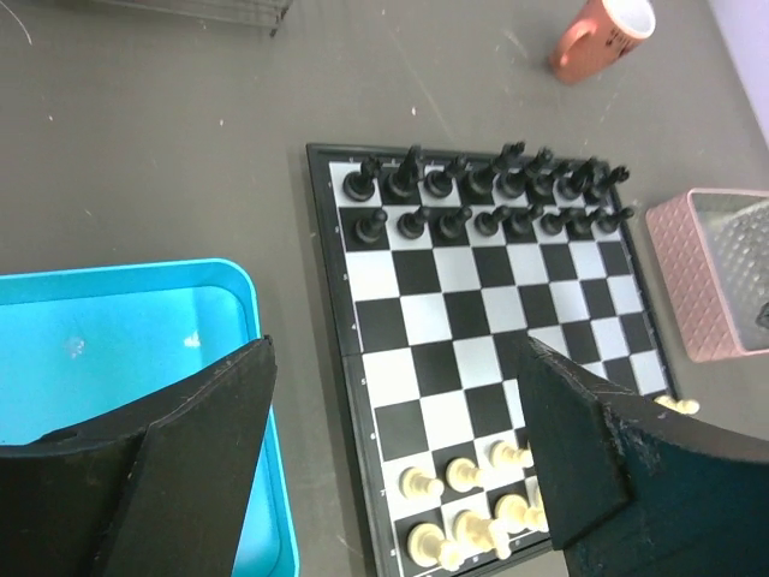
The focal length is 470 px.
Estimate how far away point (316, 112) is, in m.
0.38
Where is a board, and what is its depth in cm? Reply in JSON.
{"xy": [434, 311], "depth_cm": 34.6}
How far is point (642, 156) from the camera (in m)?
0.54
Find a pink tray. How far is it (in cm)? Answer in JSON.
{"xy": [703, 249], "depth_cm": 44.7}
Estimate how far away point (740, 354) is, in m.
0.43
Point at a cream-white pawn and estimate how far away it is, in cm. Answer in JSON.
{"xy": [417, 483], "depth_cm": 29.1}
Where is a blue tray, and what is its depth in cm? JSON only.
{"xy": [139, 327], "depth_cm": 28.3}
